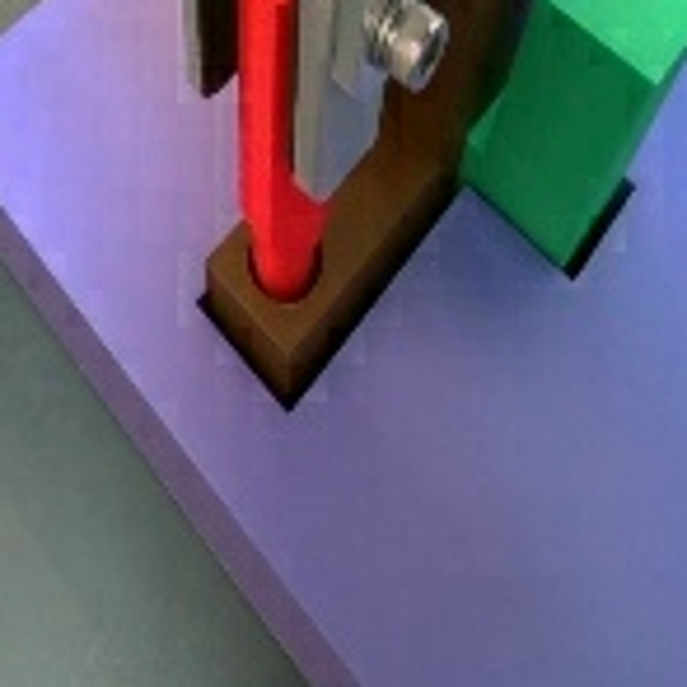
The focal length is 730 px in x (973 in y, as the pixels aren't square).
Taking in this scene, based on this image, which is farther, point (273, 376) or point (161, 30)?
point (161, 30)

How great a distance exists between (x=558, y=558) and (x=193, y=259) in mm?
105

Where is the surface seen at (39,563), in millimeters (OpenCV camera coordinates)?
(-91, 50, 214)

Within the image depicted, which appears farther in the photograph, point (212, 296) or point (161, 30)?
point (161, 30)

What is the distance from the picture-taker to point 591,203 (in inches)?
7.43

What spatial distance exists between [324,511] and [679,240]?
0.381 feet

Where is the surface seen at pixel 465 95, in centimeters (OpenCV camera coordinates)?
(3.0, -4.6, 18.1)

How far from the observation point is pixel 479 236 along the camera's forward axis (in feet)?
0.679

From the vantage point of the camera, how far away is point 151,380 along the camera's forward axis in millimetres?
181

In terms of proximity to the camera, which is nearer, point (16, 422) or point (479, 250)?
point (479, 250)

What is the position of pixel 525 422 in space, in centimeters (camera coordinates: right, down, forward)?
(4.4, 1.4, 18.9)

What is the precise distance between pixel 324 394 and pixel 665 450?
0.273 feet

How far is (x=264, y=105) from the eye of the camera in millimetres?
145

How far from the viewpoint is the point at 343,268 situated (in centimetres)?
18.7

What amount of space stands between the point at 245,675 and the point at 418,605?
0.219ft

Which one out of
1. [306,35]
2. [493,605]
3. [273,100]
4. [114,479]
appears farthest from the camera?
[114,479]

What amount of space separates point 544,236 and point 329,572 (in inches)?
3.52

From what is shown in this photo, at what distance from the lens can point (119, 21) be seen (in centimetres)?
22.0

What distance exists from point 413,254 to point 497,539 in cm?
5.9

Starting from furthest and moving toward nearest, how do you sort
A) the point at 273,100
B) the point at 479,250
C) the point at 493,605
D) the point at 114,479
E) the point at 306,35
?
the point at 114,479, the point at 479,250, the point at 493,605, the point at 273,100, the point at 306,35

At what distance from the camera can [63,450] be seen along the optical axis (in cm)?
22.6

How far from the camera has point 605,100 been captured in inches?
6.67

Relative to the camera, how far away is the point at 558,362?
196 mm
